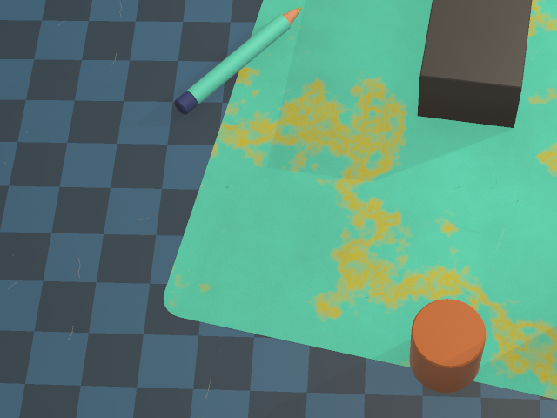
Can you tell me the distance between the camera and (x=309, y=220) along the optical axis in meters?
0.598

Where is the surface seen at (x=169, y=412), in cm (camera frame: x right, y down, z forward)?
(-5.3, 9.8, 55.5)

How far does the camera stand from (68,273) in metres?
0.594

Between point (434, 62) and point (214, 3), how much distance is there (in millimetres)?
148

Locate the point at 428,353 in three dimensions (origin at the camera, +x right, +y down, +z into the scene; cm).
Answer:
(6.8, 6.6, 52.2)

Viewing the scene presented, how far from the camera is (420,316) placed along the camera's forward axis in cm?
53.1

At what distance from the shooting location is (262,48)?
0.646m

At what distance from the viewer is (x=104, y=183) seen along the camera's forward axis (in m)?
0.619

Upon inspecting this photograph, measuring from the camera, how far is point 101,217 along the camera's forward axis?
23.97 inches

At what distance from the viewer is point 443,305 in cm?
53.3

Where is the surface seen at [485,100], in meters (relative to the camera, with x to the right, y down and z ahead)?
(0.108, -0.057, 0.598)

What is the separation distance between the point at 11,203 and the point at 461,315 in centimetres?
24.9

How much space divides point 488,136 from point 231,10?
16.8 cm

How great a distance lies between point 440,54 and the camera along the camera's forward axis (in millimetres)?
595

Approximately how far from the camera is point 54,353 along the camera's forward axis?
22.59 inches
